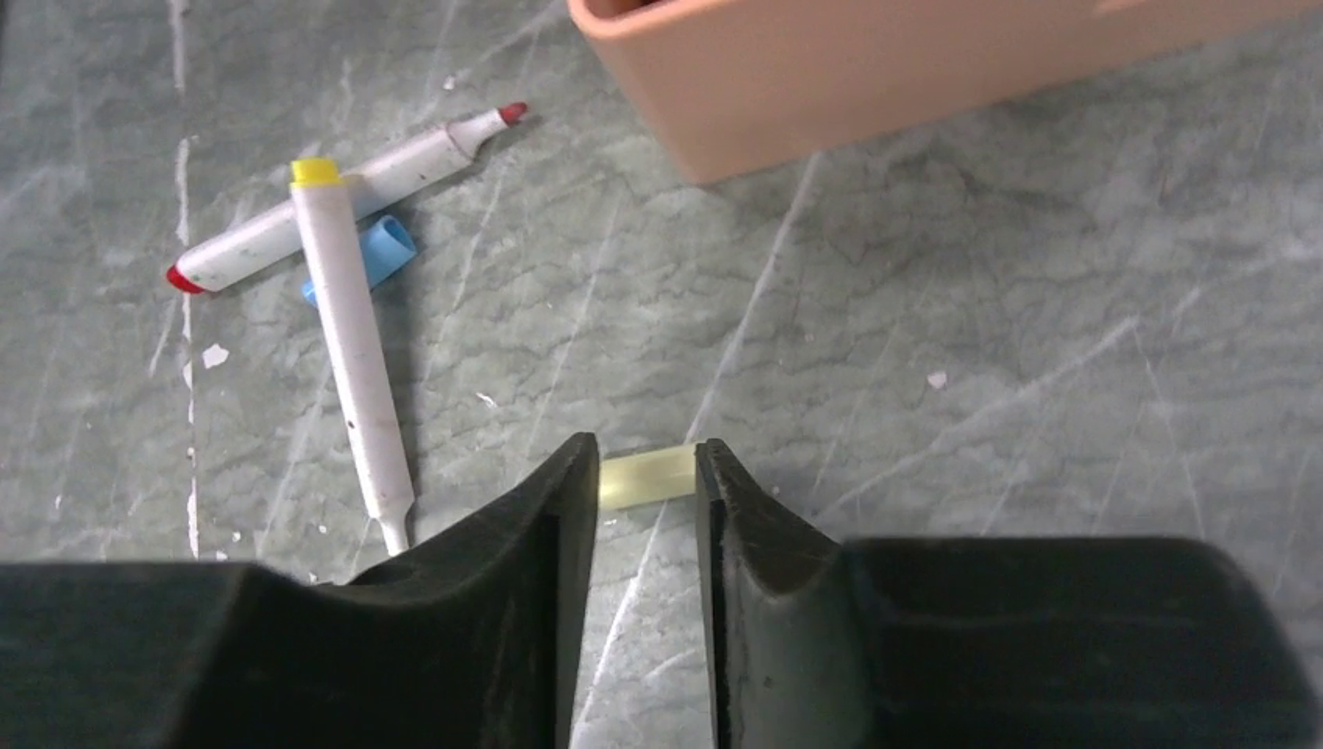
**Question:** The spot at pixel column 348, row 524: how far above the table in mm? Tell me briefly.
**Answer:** Its height is 0 millimeters.

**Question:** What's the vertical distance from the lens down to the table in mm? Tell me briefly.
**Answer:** It's 173 millimeters up.

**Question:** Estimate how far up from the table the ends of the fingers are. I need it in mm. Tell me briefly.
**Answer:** The tips are 28 millimeters up.

